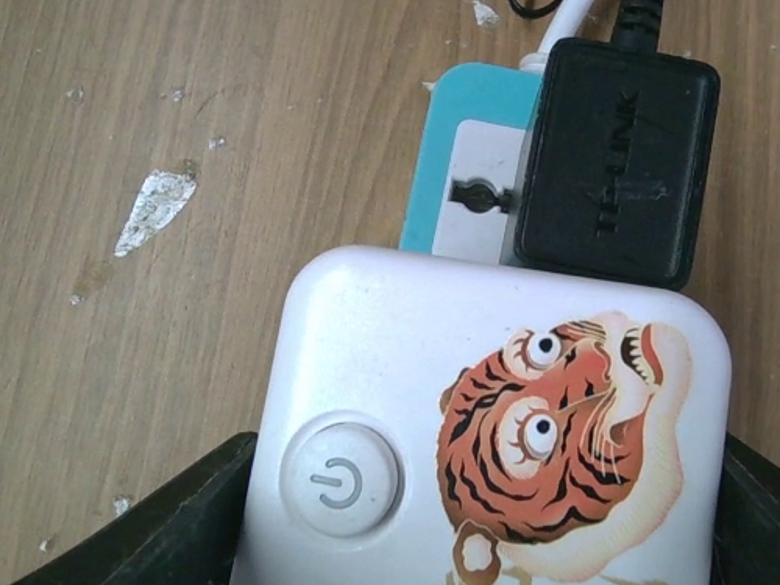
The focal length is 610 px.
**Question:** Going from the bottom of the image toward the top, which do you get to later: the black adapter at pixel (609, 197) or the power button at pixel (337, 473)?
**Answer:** the black adapter

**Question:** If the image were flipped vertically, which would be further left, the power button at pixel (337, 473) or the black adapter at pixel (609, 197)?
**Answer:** the power button

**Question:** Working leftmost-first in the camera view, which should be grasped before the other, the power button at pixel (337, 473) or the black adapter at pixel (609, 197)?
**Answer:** the power button

